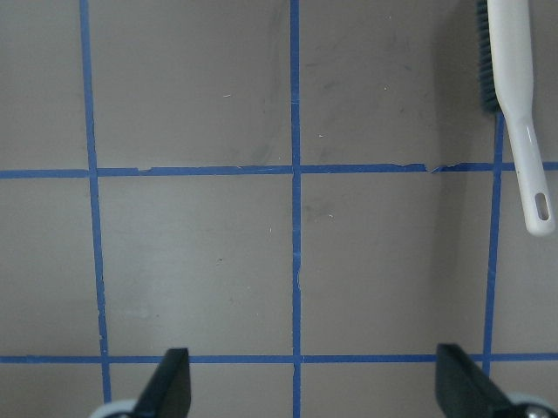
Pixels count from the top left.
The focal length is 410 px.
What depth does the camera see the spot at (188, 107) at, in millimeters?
Around 474 mm
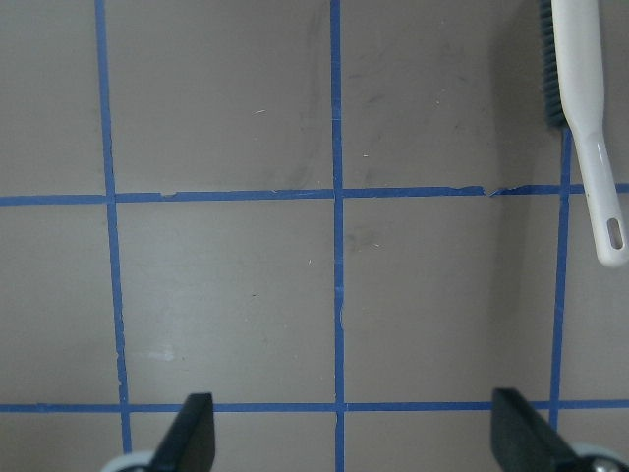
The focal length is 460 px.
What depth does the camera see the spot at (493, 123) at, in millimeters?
Around 471 mm
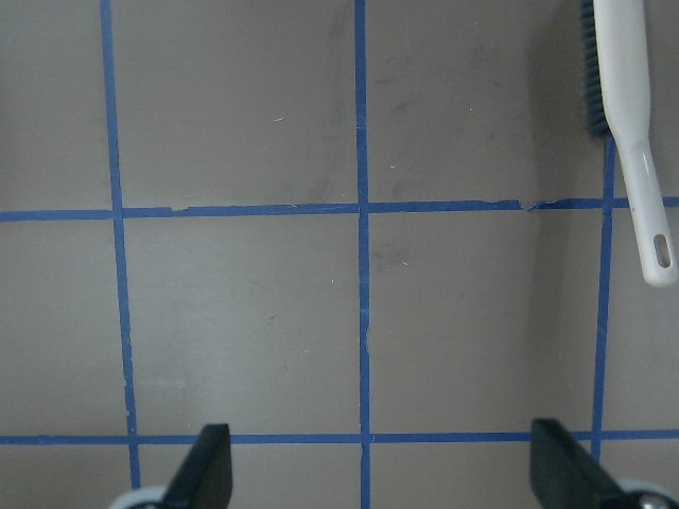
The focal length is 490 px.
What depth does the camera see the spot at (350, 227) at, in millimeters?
Around 486 mm
